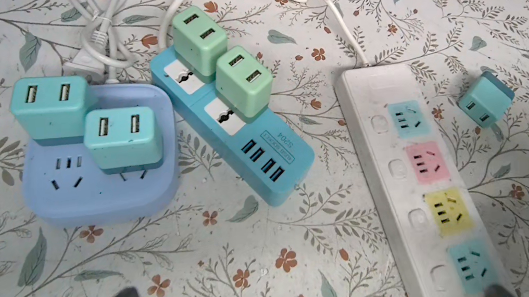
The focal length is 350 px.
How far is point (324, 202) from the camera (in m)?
0.308
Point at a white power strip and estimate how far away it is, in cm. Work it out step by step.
Position in the image: (448, 259)
Edge pixels: (392, 251), (481, 220)
Apparent span = √((481 − 392)² + (251 − 220)²) = 94 px
Actual span ≈ 8.1 cm
Depth = focal length × actual span ÷ apparent span = 350 × 8.1 ÷ 94 = 30.2 cm
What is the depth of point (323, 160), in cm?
32.7
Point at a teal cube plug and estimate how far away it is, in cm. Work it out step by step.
Position in the image: (52, 103)
Edge pixels: (51, 77), (54, 144)
Apparent span = √((54 − 51)² + (144 − 77)²) = 67 px
Actual span ≈ 4.6 cm
Depth = focal length × actual span ÷ apparent span = 350 × 4.6 ÷ 67 = 24.0 cm
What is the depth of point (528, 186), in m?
0.364
